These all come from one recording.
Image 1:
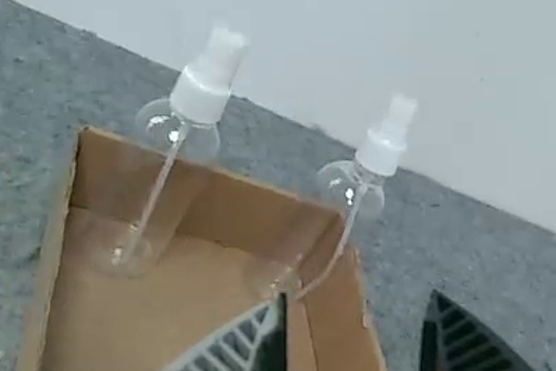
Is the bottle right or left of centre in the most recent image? left
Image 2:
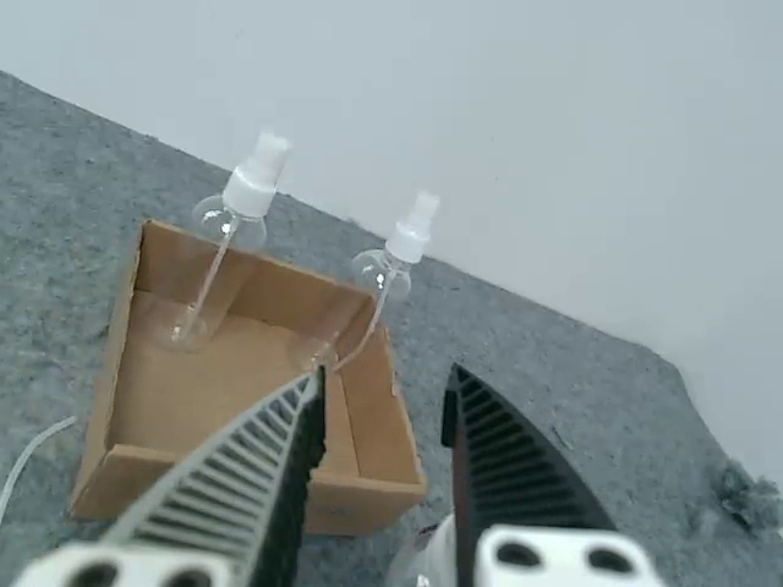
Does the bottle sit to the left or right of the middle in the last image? left
